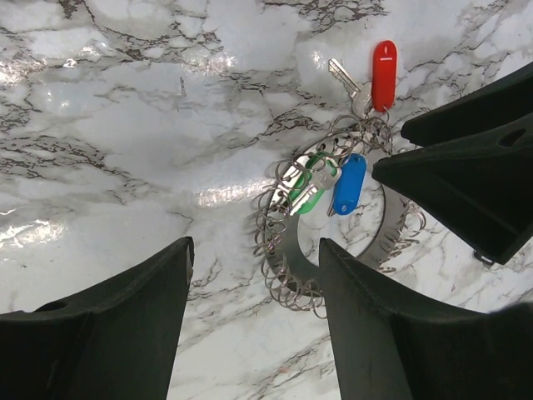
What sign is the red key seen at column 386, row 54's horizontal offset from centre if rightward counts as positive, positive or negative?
positive
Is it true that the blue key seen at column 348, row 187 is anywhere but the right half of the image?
no
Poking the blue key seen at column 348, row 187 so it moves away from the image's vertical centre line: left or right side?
left
